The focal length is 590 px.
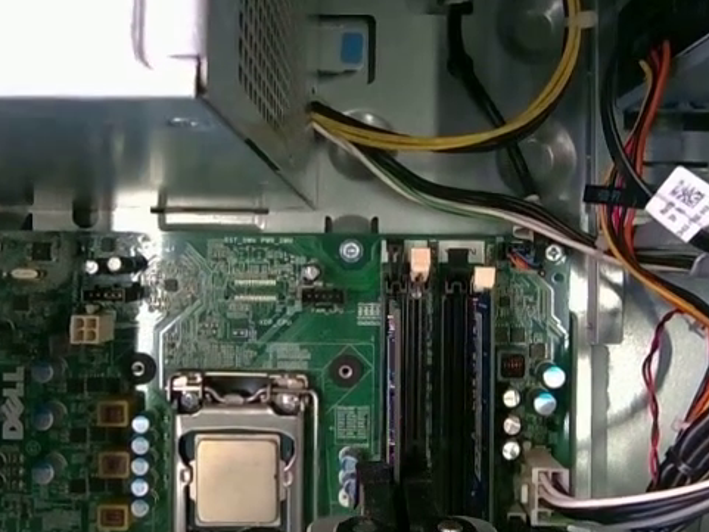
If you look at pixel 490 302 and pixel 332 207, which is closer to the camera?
pixel 490 302

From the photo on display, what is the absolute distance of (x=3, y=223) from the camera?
0.22 m

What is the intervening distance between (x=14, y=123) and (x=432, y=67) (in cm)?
16.5

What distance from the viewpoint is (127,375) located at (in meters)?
0.21

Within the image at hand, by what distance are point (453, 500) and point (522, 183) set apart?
11.5 centimetres

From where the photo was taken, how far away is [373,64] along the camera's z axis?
0.22 m

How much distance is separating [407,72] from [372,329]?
0.10m

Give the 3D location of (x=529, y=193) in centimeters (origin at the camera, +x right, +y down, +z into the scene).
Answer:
(6.4, -2.6, 21.3)

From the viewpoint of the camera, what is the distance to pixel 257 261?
21.1 cm

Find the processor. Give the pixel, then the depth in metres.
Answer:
(238,479), 0.205 metres

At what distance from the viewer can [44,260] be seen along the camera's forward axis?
0.696ft

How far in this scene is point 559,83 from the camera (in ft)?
0.57

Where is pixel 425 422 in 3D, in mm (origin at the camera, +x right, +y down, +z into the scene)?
(25, 54, 203)

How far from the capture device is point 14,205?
8.13 inches

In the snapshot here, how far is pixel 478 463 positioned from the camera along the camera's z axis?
198 millimetres

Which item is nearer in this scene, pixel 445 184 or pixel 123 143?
pixel 123 143

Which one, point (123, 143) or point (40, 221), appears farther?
point (40, 221)

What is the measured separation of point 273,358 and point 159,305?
0.148ft
